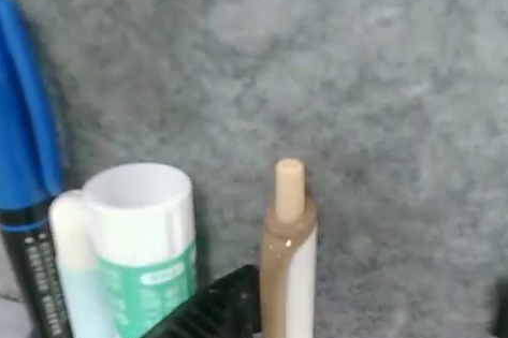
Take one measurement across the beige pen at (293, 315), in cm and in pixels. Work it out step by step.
Physical size ≈ 1.1 cm
Endpoints: (261, 315), (313, 316)
Size in pixels = √((313 - 261)² + (316 - 315)²) = 52 px
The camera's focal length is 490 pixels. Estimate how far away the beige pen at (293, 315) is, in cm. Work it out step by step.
Distance = focal length × physical size / size in pixels = 490 × 1.1 / 52 = 10.4 cm
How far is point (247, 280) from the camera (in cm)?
10.8
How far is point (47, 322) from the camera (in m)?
0.109
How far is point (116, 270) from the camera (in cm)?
9.4
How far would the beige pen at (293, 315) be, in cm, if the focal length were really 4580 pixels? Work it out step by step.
Distance = focal length × physical size / size in pixels = 4580 × 1.1 / 52 = 96.9 cm
